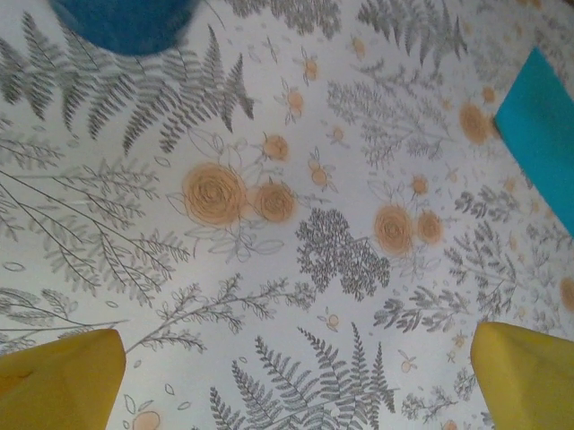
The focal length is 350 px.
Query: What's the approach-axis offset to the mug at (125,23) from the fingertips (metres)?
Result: Looks like 0.136 metres.
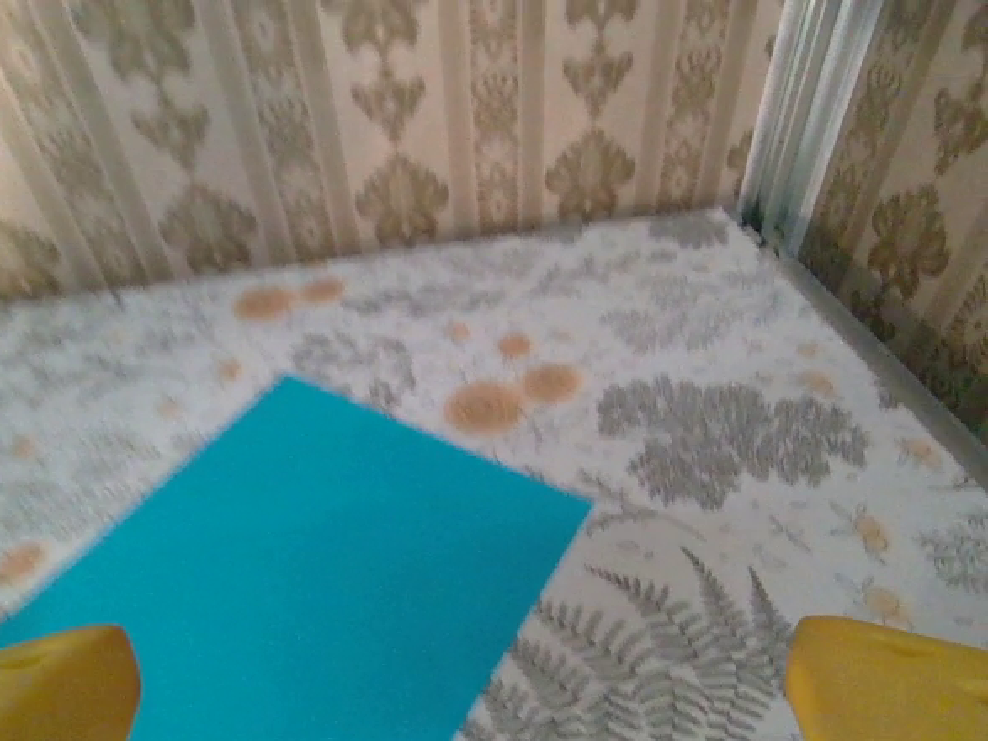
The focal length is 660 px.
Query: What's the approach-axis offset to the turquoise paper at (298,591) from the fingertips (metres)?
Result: Looks like 0.153 metres.
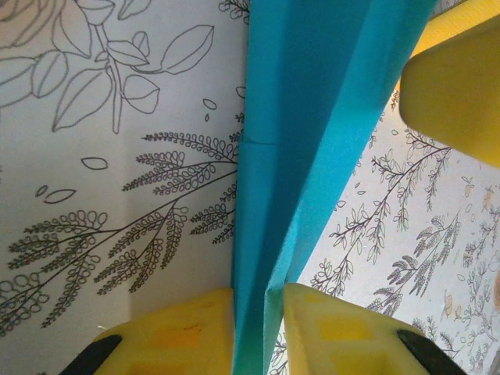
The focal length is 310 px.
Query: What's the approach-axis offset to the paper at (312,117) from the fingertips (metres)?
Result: Looks like 0.028 metres.
